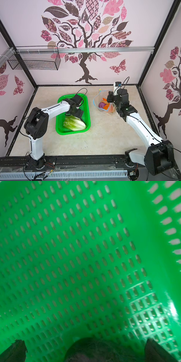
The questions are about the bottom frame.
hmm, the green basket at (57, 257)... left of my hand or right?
left
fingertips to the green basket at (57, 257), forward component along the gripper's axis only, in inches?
1.9 in
